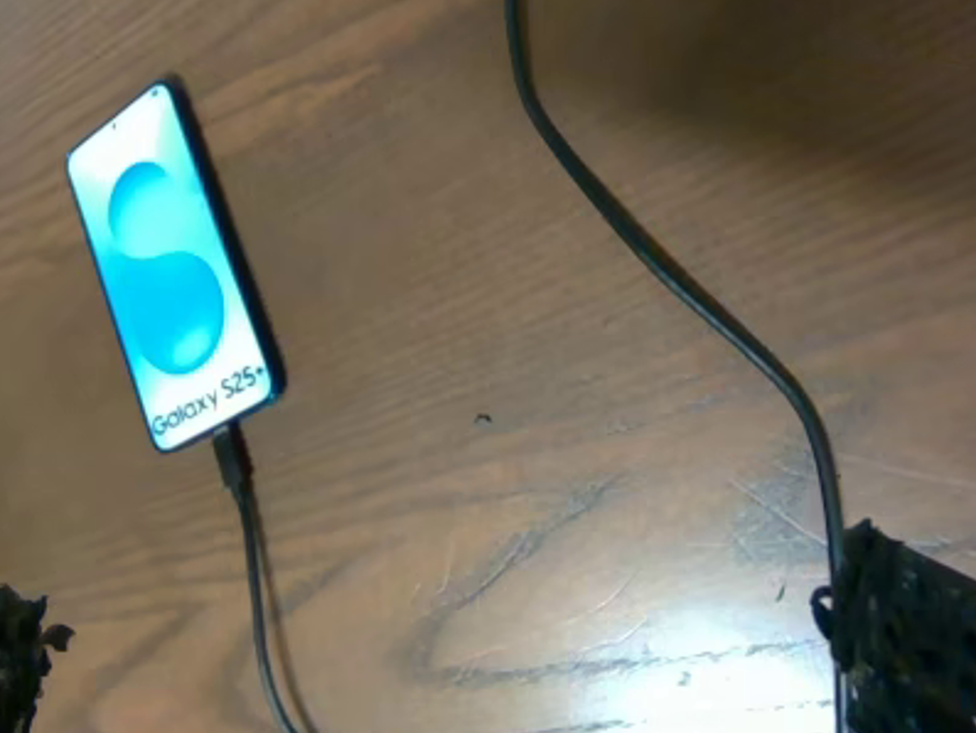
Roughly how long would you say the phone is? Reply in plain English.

It's 15.3 cm long.

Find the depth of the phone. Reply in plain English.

Close to 34.8 cm.

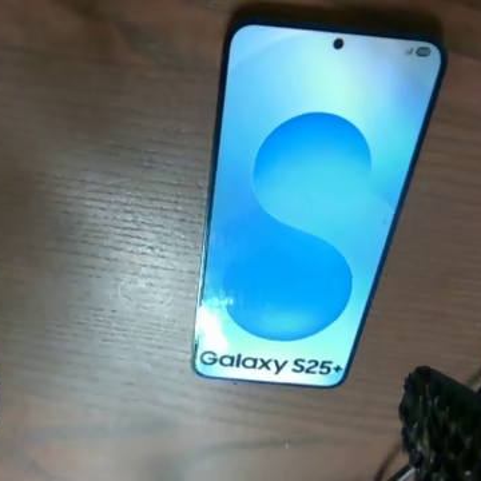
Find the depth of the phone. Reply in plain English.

Close to 14.8 cm.

